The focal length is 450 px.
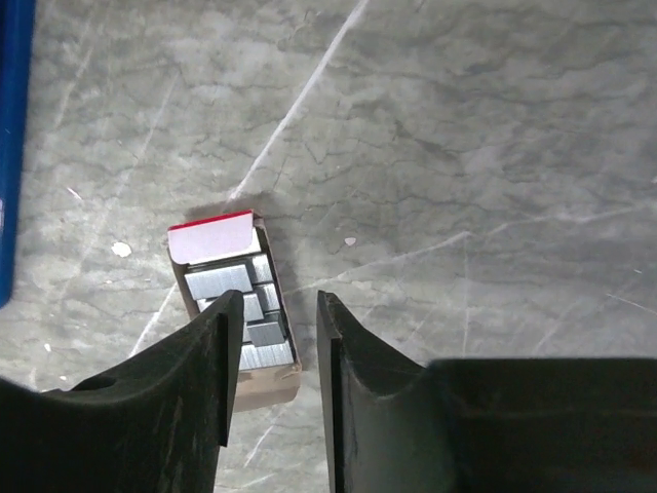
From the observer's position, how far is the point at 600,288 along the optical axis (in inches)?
7.43

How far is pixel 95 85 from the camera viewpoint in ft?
0.537

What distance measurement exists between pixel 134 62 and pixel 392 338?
0.153m

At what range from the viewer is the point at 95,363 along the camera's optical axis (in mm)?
207

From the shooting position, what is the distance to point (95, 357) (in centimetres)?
20.6

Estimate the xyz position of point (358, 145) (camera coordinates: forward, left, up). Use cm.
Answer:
(17.0, -1.1, 3.8)

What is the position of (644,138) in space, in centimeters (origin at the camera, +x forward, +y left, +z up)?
(16.8, -11.4, 3.9)

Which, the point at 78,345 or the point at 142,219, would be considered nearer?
the point at 142,219

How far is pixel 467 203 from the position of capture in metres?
0.178

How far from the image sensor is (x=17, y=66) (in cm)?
15.6

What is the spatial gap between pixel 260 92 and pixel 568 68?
0.109m

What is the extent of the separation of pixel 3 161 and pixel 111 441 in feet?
0.551

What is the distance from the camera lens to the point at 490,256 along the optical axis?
0.185 metres

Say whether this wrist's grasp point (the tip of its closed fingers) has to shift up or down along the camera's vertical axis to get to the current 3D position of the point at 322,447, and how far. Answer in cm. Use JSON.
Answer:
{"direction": "down", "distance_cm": 8.1}

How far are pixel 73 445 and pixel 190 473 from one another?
4.2cm

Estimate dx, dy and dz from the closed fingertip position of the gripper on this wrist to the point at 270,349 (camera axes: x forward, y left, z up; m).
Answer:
(0.043, 0.009, -0.027)

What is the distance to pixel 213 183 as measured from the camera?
17.6cm

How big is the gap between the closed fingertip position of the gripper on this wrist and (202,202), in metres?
0.058

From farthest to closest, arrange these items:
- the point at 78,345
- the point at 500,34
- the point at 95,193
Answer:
1. the point at 78,345
2. the point at 95,193
3. the point at 500,34

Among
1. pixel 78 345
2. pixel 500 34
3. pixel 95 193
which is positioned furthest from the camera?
pixel 78 345

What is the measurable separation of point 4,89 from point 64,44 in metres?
0.028

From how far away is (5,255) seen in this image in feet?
0.601

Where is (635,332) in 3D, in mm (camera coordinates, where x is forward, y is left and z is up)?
(195, -129, -36)

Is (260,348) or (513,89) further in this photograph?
(260,348)

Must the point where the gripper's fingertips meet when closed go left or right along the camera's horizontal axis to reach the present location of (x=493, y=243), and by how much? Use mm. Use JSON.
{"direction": "right", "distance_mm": 82}

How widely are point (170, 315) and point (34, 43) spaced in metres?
0.121
